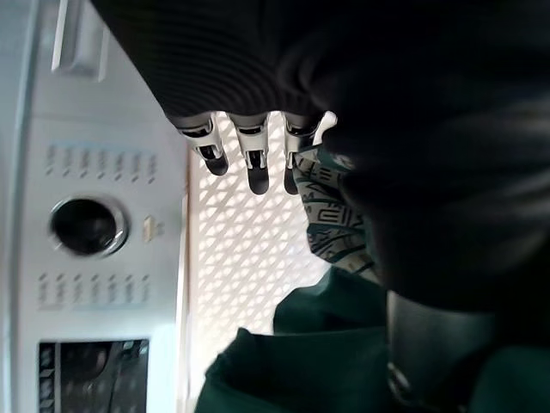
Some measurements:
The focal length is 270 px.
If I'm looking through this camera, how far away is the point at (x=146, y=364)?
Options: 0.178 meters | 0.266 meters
0.266 meters

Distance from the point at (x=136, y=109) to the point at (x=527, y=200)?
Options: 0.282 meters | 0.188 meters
0.282 meters

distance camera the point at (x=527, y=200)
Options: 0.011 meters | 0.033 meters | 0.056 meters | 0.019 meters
0.056 meters

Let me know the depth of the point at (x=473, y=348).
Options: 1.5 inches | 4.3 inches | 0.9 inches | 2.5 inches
2.5 inches

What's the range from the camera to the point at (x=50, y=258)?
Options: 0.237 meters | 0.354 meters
0.237 meters

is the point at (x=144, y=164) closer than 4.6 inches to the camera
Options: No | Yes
No

